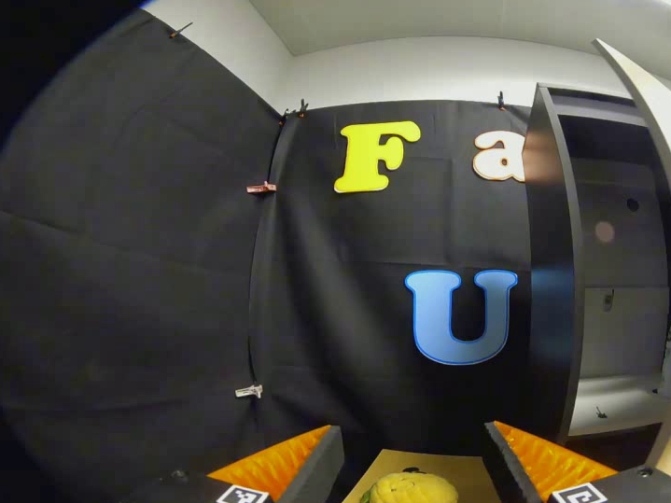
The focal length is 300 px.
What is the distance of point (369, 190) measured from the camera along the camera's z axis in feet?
3.100

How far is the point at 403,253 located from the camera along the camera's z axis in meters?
0.852

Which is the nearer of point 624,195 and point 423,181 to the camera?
point 624,195

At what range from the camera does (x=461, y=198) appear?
0.843m

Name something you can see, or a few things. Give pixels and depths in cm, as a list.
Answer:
- tall cabinet [553,256]: 38.7 cm
- yellow lemon-like fruit [412,498]: 37.0 cm

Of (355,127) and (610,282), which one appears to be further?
(355,127)

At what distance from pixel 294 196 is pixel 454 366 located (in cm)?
80.2

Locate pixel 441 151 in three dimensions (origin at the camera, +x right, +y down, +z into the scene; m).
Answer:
(0.336, -0.394, 0.914)

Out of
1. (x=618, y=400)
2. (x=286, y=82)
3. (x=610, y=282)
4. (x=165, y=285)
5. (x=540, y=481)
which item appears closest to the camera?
(x=540, y=481)

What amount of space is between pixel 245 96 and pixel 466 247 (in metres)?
0.961

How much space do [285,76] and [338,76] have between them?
0.333 meters

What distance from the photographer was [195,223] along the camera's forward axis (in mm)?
763

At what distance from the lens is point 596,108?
0.328 metres

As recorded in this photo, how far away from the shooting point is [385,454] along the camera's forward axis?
70.7 cm

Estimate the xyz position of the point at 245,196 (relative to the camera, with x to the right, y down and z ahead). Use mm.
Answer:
(-307, -211, 961)

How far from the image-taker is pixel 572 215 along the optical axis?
303 mm

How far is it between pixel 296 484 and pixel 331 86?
148.1cm

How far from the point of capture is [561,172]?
1.067 ft
